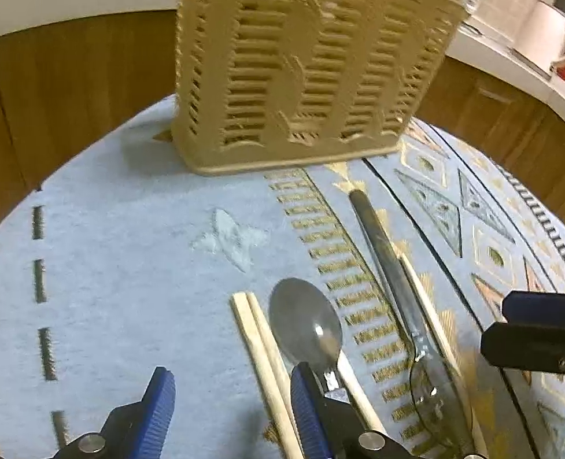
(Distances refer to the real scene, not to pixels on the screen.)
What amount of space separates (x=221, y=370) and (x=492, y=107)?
29.83 inches

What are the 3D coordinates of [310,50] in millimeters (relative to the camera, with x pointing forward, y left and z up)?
(179, -18, 99)

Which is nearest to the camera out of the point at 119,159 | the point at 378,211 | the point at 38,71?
the point at 119,159

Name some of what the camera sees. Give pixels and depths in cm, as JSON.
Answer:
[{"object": "blue patterned cloth", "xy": [131, 263], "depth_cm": 16.6}]

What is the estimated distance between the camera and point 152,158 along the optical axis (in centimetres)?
22.1

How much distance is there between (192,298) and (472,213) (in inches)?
9.23

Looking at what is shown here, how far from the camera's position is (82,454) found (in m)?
0.06

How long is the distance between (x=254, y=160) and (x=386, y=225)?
95 mm

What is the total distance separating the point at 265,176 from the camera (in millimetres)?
231

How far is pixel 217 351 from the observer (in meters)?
0.15

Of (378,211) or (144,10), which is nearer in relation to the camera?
(378,211)

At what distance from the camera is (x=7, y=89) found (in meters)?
0.26

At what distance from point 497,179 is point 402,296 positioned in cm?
23.2

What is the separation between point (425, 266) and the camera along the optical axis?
21.5 cm

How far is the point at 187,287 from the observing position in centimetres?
16.5

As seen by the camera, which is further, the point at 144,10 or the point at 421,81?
the point at 144,10

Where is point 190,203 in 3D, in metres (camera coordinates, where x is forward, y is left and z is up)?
(0.201, 0.053, 0.016)

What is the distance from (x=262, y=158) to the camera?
0.23m
